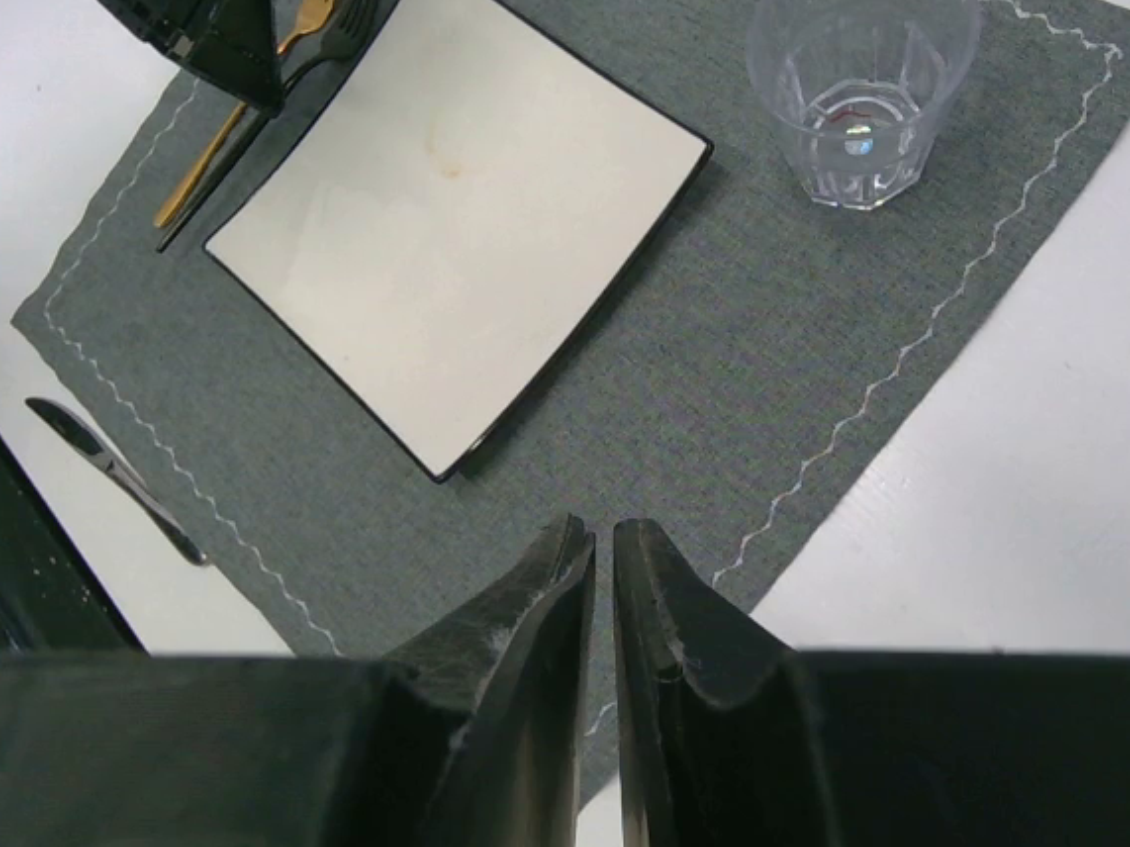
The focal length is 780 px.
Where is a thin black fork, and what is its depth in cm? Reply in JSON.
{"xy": [349, 34], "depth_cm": 46.1}
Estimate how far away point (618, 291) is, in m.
0.395
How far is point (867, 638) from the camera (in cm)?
34.0
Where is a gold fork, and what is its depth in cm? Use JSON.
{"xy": [317, 4], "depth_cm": 47.3}
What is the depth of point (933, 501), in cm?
34.0
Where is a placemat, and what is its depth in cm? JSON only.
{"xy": [780, 329], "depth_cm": 36.9}
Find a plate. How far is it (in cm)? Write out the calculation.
Position in the image: (481, 181)
Edges: (329, 367), (571, 54)
Apparent size = sqrt((571 - 329)^2 + (367 - 54)^2) = 396 px
Real size: about 21.1 cm
Depth = focal length * real size / apparent size = 780 * 21.1 / 396 = 41.6 cm
